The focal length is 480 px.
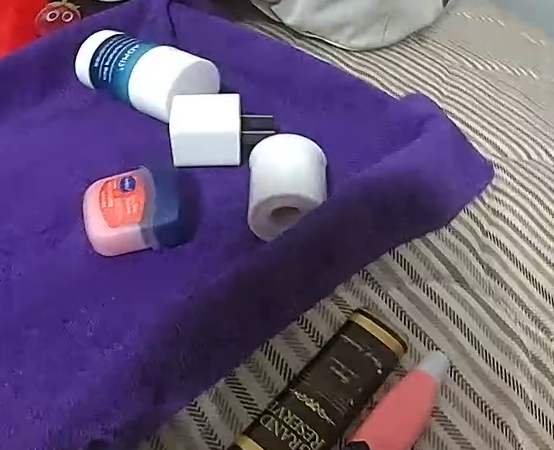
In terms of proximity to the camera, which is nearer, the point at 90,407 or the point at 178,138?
the point at 90,407

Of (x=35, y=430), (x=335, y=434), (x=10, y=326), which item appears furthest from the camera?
(x=10, y=326)

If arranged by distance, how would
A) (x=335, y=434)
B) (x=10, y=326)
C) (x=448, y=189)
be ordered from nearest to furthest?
1. (x=335, y=434)
2. (x=10, y=326)
3. (x=448, y=189)

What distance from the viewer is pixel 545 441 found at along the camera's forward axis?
13.1cm

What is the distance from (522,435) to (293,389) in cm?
8.2

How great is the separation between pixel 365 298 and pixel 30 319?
0.396 ft

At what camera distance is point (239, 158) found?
203 millimetres

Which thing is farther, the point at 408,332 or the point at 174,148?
the point at 174,148

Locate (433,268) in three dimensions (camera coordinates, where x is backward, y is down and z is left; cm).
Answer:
(-17.8, 1.5, -6.1)

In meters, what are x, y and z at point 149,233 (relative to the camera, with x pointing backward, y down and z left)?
(-0.161, 0.002, 0.044)

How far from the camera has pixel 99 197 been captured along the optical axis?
0.16 m

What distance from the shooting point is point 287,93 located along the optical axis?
0.741ft

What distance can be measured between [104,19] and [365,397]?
0.25 m

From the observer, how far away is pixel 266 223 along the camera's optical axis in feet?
0.55

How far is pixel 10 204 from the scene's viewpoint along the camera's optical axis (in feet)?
0.62

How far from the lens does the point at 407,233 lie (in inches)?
7.05

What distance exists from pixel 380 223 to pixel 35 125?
0.18 meters

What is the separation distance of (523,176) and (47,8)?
0.995ft

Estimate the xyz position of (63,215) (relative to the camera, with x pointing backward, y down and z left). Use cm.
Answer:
(-18.4, -0.7, 8.8)

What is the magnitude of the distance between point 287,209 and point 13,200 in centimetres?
12.4

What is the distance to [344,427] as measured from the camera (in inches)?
5.00

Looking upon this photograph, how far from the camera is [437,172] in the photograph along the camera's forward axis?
174 millimetres

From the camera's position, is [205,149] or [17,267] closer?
[17,267]
